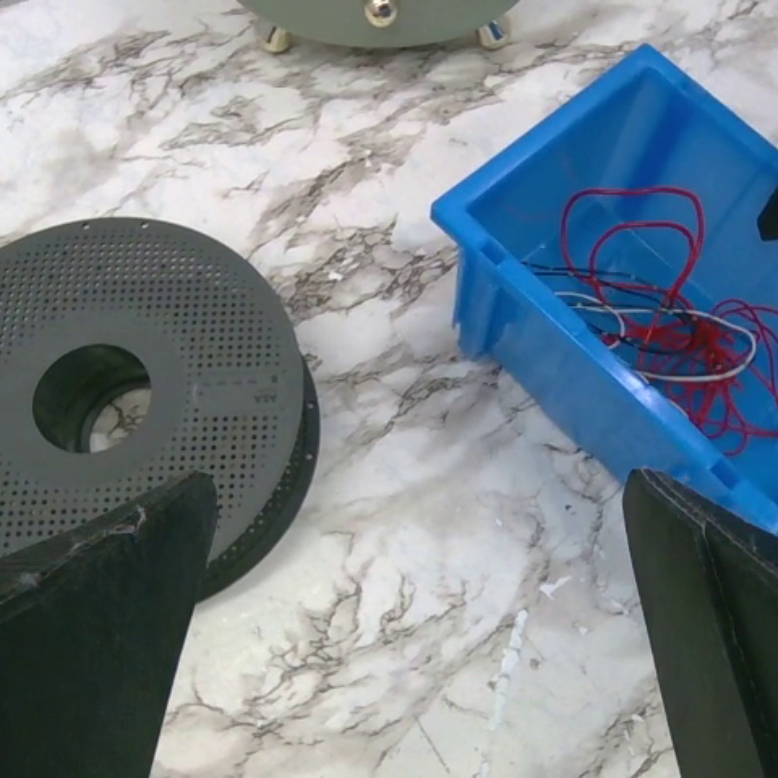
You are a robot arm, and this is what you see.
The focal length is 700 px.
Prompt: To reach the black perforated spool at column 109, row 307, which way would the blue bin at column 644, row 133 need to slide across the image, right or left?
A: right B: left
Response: B

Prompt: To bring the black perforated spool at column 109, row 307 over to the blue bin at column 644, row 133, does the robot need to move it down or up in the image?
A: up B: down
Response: A

